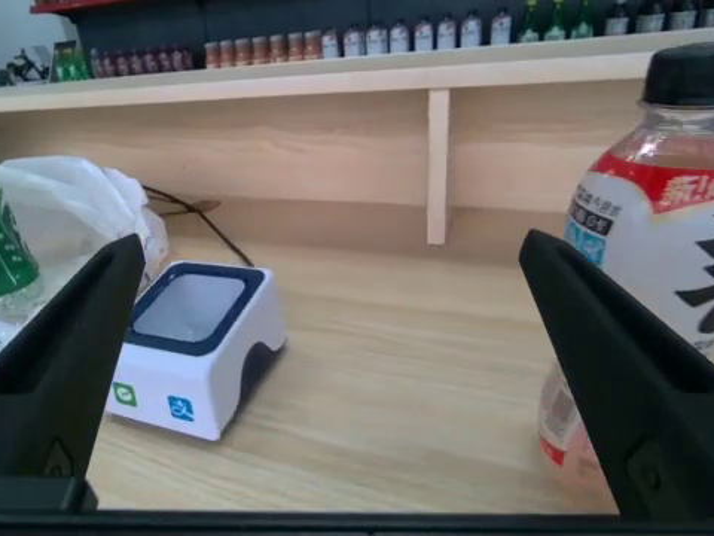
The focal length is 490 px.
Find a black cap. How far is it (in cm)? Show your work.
Pixel: (699, 75)
Edges: (701, 43), (701, 106)
Span in pixels = 106 − 43 = 63 px
True span ≈ 2.1 cm
Distance from the camera = focal length × true span ÷ span in pixels = 490 × 2.1 ÷ 63 = 16.3 cm
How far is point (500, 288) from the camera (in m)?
0.43
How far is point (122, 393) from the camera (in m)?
0.33
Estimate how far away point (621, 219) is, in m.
0.18
